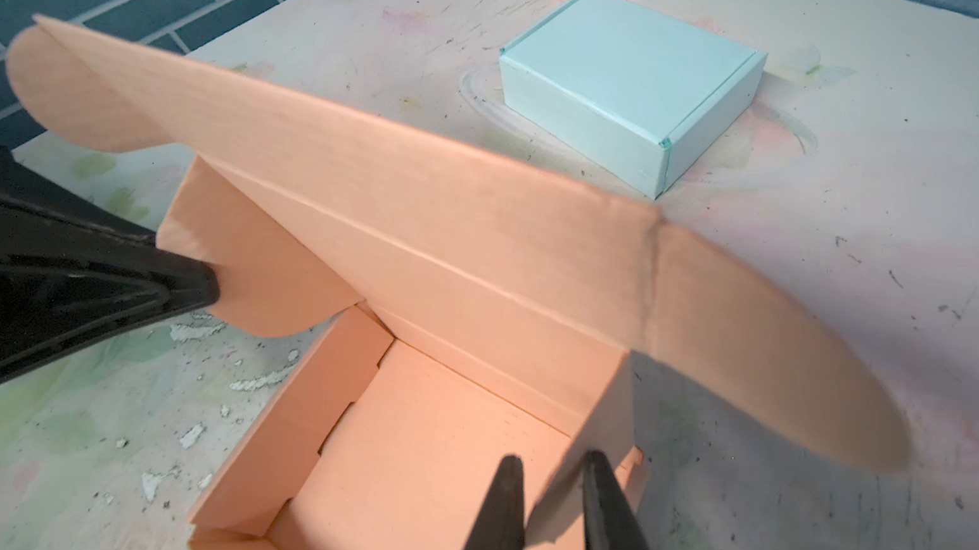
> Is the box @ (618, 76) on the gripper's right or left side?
right
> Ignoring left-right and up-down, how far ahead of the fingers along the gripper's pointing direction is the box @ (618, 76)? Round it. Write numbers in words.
twenty-three centimetres
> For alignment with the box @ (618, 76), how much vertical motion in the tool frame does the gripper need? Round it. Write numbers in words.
up: four centimetres
